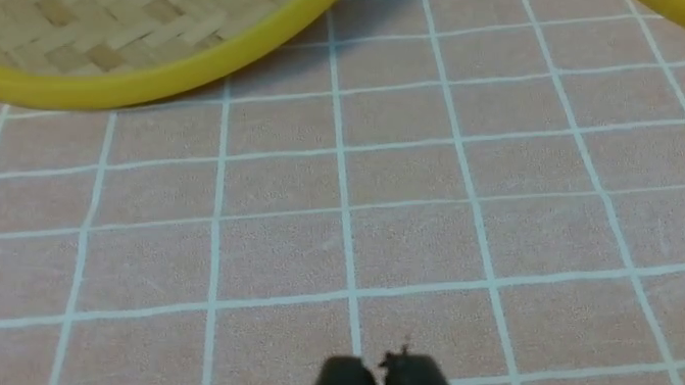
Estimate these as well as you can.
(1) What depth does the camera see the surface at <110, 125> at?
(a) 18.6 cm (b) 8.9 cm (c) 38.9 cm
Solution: (c)
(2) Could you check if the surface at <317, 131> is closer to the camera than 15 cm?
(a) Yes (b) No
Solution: (b)
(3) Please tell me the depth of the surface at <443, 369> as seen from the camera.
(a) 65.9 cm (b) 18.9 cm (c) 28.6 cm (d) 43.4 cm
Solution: (c)
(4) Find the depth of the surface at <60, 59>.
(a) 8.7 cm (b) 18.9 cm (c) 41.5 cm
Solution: (c)
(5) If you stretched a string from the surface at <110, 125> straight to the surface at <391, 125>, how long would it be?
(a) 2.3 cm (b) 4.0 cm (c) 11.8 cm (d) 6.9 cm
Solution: (c)
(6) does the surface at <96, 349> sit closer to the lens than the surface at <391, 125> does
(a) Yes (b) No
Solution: (a)
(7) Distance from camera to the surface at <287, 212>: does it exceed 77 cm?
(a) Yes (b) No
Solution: (b)
